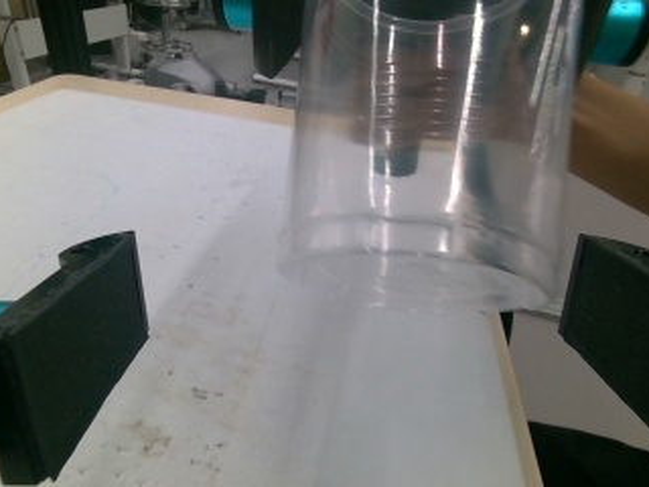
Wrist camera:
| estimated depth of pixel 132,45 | 261.4 cm |
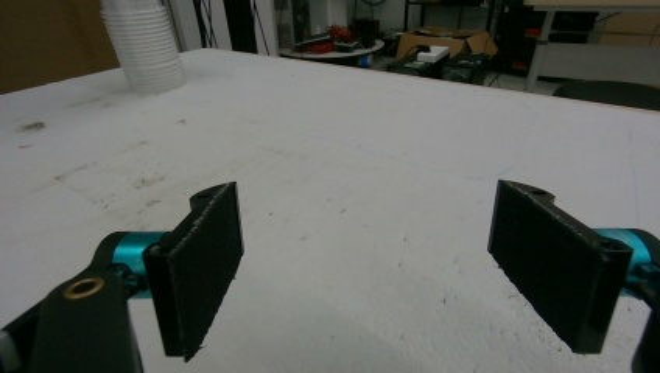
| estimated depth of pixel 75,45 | 147.5 cm |
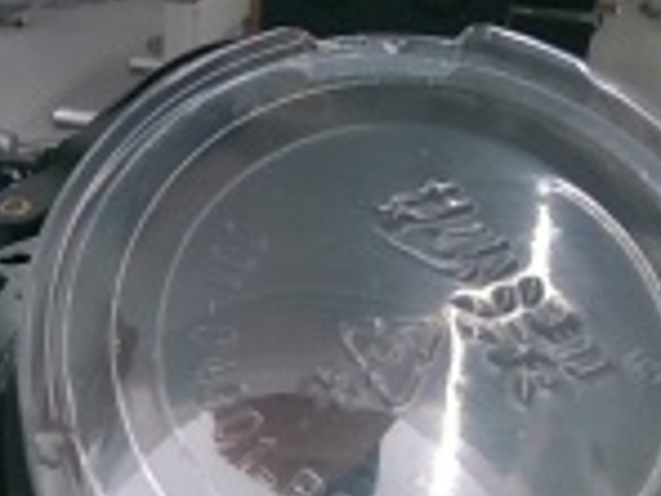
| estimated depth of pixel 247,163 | 8.2 cm |
